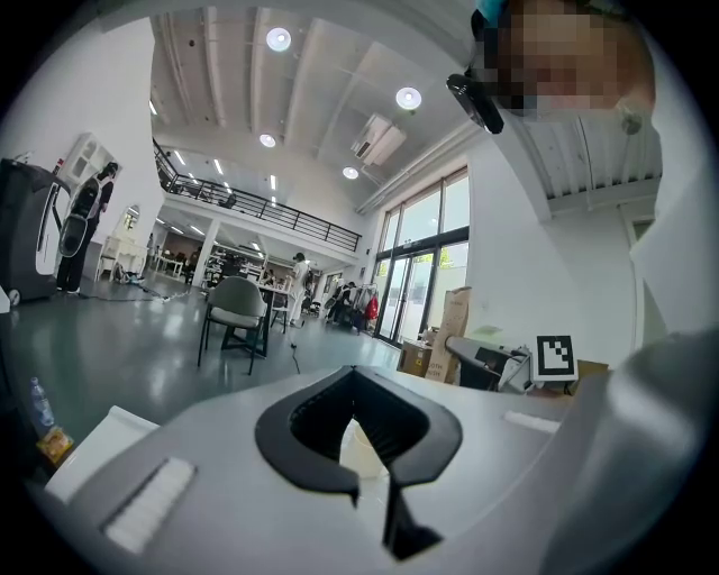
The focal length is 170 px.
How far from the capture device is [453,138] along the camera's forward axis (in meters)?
2.98

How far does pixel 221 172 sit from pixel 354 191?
18.901 ft

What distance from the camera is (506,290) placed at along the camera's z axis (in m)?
1.91

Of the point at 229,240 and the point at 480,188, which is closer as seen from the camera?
the point at 480,188

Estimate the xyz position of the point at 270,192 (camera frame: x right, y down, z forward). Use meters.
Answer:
(-3.596, -3.871, 6.201)

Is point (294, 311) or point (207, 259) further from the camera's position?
point (207, 259)

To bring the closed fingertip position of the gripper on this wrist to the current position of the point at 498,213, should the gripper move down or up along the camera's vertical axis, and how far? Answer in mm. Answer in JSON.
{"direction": "up", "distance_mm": 1208}

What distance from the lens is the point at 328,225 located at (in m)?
6.50

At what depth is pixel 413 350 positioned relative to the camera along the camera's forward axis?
2206 millimetres

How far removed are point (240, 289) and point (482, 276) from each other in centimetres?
303.7

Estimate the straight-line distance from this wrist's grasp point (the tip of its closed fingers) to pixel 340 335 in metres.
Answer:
4.19

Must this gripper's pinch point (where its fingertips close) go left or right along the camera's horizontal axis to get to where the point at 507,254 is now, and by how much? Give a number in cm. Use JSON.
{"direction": "right", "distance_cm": 220.4}

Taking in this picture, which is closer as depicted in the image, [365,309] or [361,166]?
[365,309]

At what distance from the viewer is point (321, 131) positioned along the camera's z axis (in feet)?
14.89

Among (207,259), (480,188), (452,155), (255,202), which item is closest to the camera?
(480,188)

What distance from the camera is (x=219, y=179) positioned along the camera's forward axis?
17.178 ft

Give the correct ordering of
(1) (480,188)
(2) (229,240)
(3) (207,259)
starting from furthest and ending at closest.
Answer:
(2) (229,240) > (3) (207,259) > (1) (480,188)

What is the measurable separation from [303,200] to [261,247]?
271.9 centimetres

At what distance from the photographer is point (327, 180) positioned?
627.3cm

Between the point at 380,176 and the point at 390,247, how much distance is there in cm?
267.2

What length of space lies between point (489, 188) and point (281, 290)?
12.343 feet

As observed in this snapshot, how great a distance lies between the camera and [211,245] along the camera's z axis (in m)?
4.66

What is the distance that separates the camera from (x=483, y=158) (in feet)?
8.24

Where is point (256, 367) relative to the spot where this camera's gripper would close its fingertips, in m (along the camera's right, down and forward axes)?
(-0.947, 0.743, 1.274)

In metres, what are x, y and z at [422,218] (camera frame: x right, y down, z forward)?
(1.913, -1.879, 4.463)

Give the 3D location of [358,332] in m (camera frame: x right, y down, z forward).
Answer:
(0.096, 1.450, 4.917)

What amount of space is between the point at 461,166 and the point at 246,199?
7.11 m
